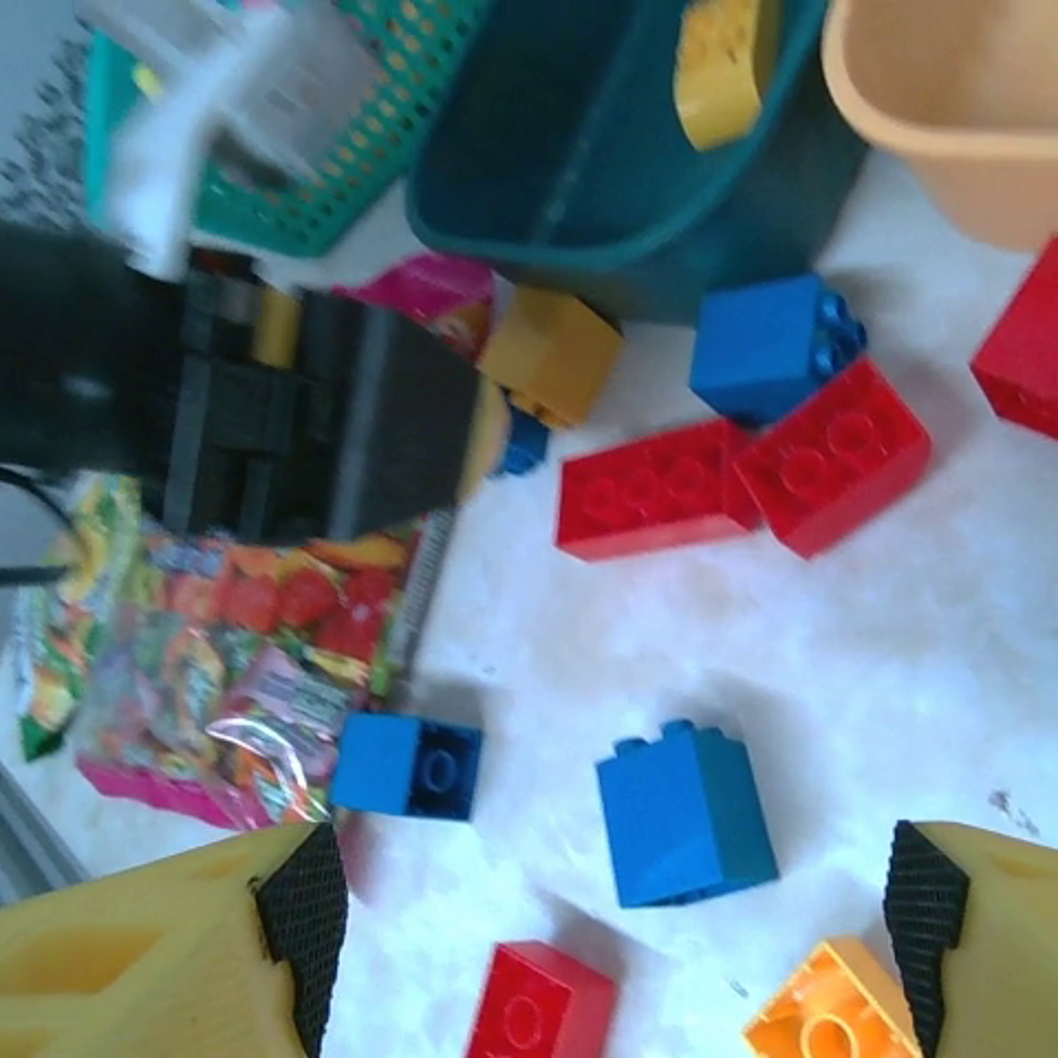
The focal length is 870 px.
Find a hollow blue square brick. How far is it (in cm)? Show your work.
Position in the image: (404, 765)
Edges: (339, 758), (474, 775)
Span in pixels = √((474 - 339)² + (775 - 758)²) = 136 px
True span ≈ 4.7 cm
Depth = focal length × true span / span in pixels = 870 × 4.7 / 136 = 30.1 cm
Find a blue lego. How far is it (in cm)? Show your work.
Position in the image: (684, 816)
Edges: (606, 830), (756, 793)
Span in pixels = √((756 - 606)² + (830 - 793)²) = 154 px
True span ≈ 4.2 cm
Depth = focal length × true span / span in pixels = 870 × 4.2 / 154 = 23.7 cm
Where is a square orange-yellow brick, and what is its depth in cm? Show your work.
Position in the image: (552, 351)
Edges: (497, 326), (603, 384)
Span in pixels = √((603 - 497)² + (384 - 326)²) = 121 px
True span ≈ 4.4 cm
Depth = focal length × true span / span in pixels = 870 × 4.4 / 121 = 31.6 cm
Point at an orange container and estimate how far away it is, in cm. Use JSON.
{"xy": [1045, 115], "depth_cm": 24.9}
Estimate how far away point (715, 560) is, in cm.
27.4
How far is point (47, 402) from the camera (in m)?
0.188
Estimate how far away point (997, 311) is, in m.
0.244
